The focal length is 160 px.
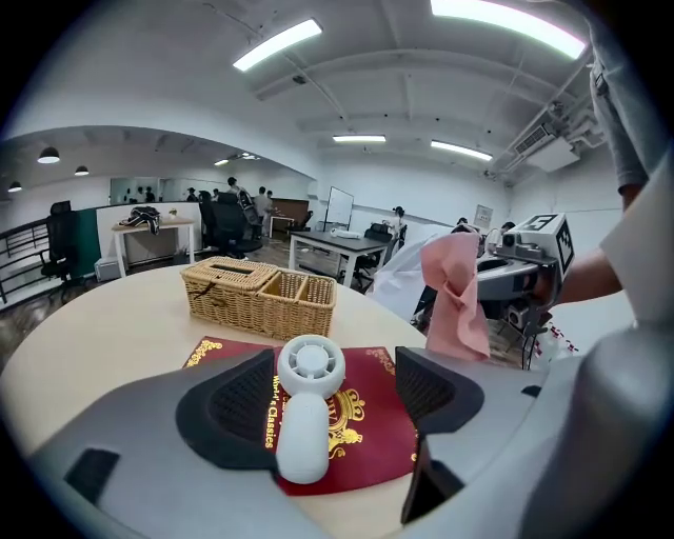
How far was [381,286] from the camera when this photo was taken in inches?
22.95

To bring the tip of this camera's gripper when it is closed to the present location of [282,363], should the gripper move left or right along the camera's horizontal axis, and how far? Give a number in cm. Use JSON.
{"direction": "left", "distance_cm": 6.2}

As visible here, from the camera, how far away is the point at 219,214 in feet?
5.994

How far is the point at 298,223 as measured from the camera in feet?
15.814

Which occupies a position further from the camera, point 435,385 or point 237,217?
point 237,217

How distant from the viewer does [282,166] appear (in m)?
3.682

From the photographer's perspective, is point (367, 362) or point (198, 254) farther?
point (198, 254)

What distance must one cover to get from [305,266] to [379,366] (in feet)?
2.785

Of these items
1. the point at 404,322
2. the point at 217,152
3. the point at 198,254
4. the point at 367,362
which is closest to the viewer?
the point at 367,362

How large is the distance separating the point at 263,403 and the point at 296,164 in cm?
488.3

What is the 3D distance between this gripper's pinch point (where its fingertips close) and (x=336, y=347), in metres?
0.070

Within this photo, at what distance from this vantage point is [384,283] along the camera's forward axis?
0.579m

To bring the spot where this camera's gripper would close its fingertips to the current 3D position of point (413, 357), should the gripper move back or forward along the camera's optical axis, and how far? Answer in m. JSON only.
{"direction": "back", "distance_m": 0.042}

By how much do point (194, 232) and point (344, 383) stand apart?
3.327 metres

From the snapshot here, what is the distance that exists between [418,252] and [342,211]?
4098mm

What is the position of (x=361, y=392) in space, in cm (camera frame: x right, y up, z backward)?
(3.0, -14.2, -16.1)

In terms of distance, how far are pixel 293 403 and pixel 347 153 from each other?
5.353m

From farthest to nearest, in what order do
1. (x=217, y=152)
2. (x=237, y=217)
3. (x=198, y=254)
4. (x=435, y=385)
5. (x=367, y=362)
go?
(x=217, y=152) → (x=198, y=254) → (x=237, y=217) → (x=367, y=362) → (x=435, y=385)

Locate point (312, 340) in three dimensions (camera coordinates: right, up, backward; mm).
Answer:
(-28, -80, -177)

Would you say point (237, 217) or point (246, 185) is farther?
point (246, 185)

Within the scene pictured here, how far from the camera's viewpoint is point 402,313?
0.463 m

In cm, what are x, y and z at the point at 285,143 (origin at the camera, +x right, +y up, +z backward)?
(-123.8, 319.9, -321.6)

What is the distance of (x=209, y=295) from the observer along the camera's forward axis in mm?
246

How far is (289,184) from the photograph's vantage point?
4696mm

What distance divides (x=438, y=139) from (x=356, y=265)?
3.293m

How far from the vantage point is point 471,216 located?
10.573 ft

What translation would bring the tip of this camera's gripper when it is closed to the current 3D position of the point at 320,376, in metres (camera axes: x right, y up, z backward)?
(-0.023, -0.052, -0.034)
